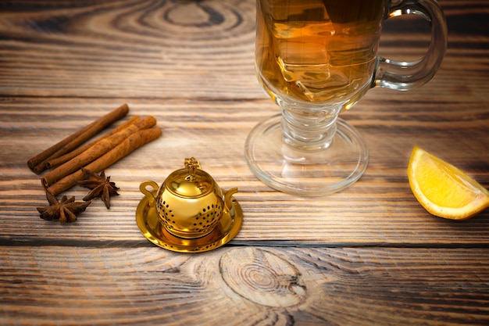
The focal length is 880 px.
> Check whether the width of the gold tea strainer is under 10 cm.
yes
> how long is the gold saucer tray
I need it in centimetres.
approximately 5.3 cm
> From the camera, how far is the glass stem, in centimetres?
approximately 50.4 cm
